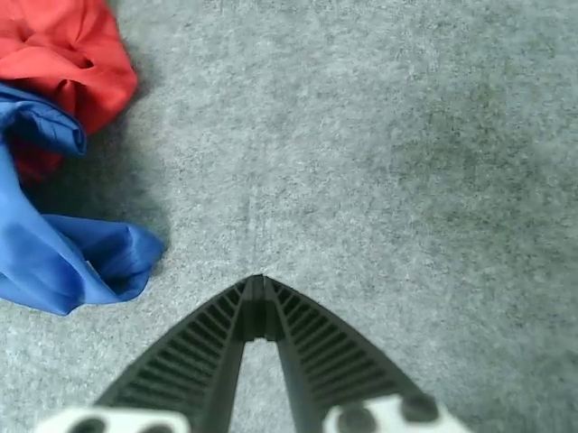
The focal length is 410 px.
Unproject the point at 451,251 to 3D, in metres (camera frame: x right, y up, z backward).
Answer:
(0.105, -0.022, -0.263)

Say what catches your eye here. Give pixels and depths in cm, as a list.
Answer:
- red shirt (73, 46): 27.5 cm
- blue shirt (54, 244): 22.7 cm

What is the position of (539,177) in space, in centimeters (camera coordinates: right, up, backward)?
(15.7, 2.5, -25.5)

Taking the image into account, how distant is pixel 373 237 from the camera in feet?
0.89

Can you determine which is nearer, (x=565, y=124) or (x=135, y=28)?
(x=565, y=124)

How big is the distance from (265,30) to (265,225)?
0.439ft

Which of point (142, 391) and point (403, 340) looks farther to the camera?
point (403, 340)

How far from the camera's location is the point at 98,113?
0.922 feet

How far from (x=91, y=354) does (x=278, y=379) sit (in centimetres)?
14.0

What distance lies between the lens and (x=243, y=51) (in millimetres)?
283

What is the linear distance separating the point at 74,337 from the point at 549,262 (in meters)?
0.33

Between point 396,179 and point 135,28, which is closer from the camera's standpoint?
point 396,179

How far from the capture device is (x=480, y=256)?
0.26 m

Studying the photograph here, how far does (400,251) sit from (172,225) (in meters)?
0.16

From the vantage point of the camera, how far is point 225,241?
28.5cm

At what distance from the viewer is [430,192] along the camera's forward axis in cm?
26.5

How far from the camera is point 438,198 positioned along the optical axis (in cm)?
26.5

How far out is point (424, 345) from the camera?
265 millimetres
